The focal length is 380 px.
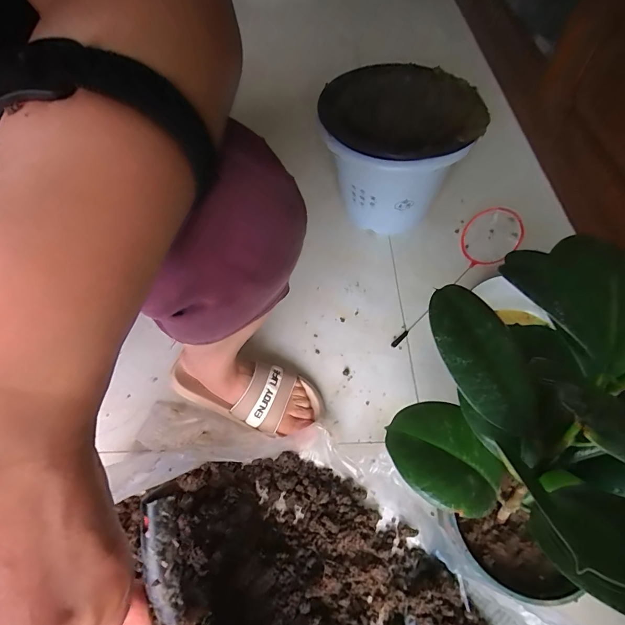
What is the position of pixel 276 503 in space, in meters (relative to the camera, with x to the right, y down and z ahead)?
(-0.051, 0.269, 0.540)

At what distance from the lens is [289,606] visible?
1.509 feet

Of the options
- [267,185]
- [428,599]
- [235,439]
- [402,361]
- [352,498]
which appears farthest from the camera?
[402,361]

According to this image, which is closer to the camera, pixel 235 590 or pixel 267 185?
pixel 267 185

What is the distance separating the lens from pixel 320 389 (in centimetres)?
63.2

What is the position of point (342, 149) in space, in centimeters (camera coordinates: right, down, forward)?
(4.9, -26.7, 62.8)

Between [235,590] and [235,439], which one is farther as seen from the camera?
[235,439]

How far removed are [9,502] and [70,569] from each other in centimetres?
2.9

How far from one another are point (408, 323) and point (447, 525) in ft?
1.099

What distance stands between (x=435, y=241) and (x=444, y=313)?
0.544 metres

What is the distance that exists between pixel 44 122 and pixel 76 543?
13.9cm

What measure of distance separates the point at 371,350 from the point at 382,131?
15.85 inches

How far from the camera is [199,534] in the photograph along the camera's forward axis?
47.7 cm

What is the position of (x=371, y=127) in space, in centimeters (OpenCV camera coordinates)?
(11.0, -34.7, 71.8)

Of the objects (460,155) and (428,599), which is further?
(460,155)

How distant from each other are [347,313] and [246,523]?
37.1cm

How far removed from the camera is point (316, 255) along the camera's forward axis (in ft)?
2.485

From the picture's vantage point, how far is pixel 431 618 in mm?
456

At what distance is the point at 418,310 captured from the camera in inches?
27.27

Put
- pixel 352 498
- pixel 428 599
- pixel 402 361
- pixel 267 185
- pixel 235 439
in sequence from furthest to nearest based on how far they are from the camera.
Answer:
pixel 402 361 → pixel 235 439 → pixel 352 498 → pixel 428 599 → pixel 267 185

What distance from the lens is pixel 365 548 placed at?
0.497 metres

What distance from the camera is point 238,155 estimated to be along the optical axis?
20.9 centimetres

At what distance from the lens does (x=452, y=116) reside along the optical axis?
671 millimetres
